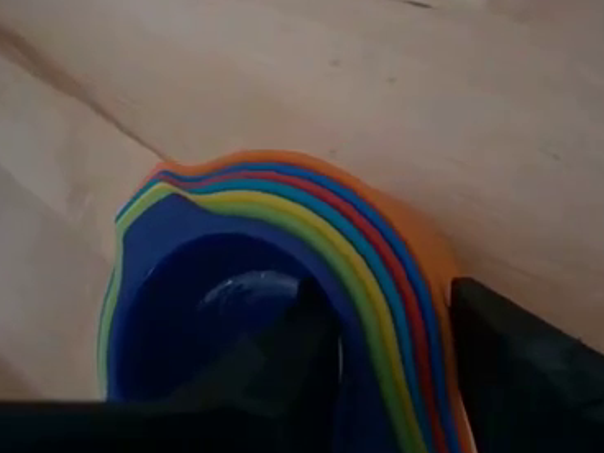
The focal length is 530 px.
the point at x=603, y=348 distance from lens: 13 cm
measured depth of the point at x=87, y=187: 22 cm
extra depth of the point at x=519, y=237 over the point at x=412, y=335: 4 cm
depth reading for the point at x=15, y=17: 26 cm
